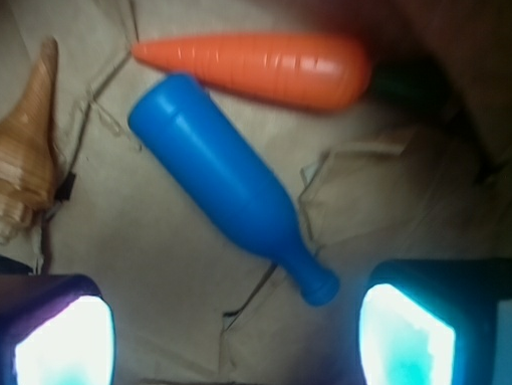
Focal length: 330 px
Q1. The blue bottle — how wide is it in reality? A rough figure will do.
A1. Approximately 30 millimeters.

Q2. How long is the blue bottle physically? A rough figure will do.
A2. Approximately 114 millimeters.

